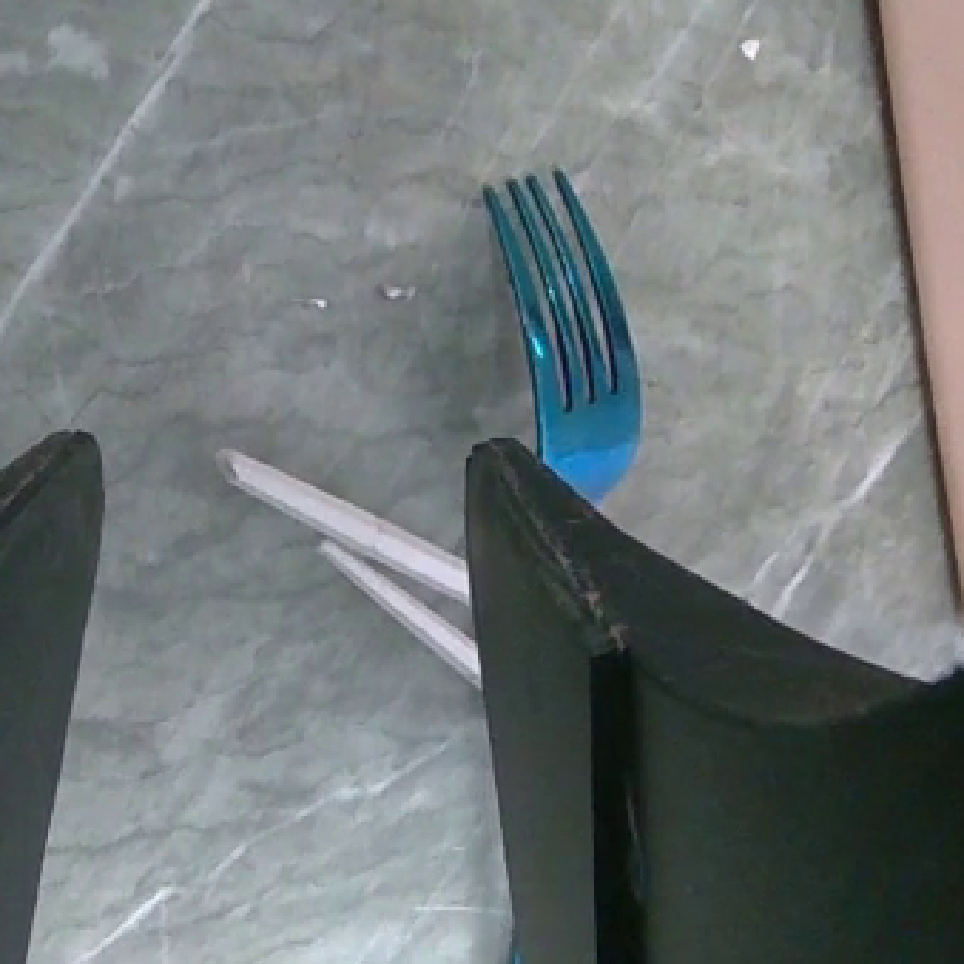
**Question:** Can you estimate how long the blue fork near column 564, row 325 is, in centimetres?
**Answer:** Approximately 5.6 cm

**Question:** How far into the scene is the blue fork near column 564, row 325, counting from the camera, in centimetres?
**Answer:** Approximately 20.3 cm

